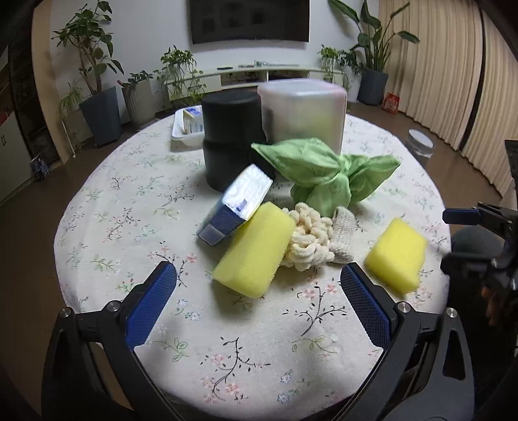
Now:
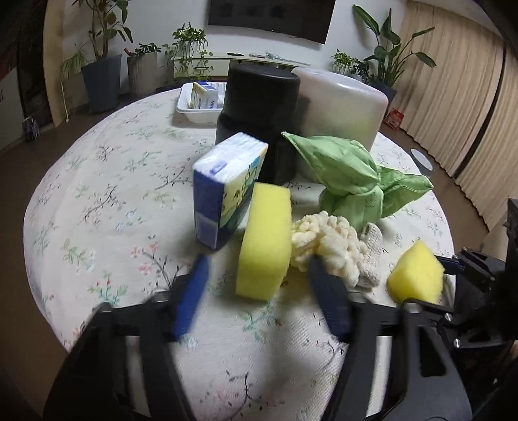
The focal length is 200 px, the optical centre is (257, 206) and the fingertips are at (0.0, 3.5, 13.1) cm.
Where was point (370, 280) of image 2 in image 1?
[341, 256]
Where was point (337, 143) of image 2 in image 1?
[296, 144]
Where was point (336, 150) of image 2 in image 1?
[295, 150]
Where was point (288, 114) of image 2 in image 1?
[260, 127]
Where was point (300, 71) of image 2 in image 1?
[262, 88]
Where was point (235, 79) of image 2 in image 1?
[207, 109]
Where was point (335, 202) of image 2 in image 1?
[308, 194]
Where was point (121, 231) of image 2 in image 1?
[139, 242]
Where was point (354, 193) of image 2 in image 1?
[318, 183]
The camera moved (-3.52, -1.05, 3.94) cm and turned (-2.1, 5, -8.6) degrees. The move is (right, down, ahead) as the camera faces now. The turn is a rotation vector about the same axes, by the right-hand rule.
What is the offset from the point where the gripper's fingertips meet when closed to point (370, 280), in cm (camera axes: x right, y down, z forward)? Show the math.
In image 1: (341, 256)
Lens distortion: too large to triangulate
Depth ≈ 13.2 cm
Right of the camera ≈ 8.9 cm
Down from the camera ≈ 5.8 cm
Offset = (right, down, depth) − fingertips = (8.9, 5.8, 13.2) − (0.0, 3.5, 13.1) = (8.9, 2.3, 0.1) cm
Is that point where the fingertips would close? no
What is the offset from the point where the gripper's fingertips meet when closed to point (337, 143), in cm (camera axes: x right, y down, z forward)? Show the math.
In image 1: (296, 144)
Lens distortion: too large to triangulate
Depth ≈ 15.4 cm
Right of the camera ≈ 6.8 cm
Down from the camera ≈ -5.3 cm
Offset = (right, down, depth) − fingertips = (6.8, -5.3, 15.4) − (0.0, 3.5, 13.1) = (6.8, -8.8, 2.3) cm
Is that point where the fingertips would close? no
